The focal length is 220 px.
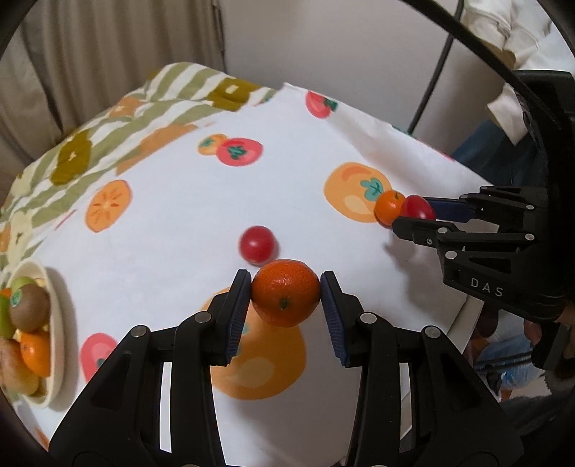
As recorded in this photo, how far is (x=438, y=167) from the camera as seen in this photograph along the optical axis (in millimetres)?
197

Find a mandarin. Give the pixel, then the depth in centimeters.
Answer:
(286, 293), 10.3 centimeters

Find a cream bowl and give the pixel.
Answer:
(58, 345)

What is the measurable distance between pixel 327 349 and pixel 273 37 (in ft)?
3.563

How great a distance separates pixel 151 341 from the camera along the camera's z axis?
2.44 inches

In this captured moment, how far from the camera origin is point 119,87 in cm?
76.8

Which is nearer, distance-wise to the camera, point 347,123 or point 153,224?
point 153,224

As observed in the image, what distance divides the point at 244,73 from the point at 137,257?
3.956 ft

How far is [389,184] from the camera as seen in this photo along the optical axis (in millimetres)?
248

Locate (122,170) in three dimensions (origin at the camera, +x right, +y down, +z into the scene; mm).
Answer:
(-463, -142, 492)

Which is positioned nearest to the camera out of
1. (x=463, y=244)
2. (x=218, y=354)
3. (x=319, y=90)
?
(x=218, y=354)

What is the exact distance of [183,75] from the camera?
0.737 m

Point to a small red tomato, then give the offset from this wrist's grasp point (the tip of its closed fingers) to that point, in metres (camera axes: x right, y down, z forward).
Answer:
(257, 243), offset (-0.023, -0.016, 0.044)

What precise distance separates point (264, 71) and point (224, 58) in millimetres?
388

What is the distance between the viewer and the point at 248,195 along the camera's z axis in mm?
231

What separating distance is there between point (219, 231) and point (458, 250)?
0.639 feet

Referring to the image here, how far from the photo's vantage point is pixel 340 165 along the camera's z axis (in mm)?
262

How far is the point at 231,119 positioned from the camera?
0.320 m

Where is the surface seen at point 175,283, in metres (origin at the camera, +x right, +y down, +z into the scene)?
(-0.099, 0.056, 0.174)

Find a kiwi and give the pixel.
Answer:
(29, 309)

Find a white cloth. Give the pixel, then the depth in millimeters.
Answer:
(173, 223), 209 millimeters

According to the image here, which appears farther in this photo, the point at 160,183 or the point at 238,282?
the point at 160,183
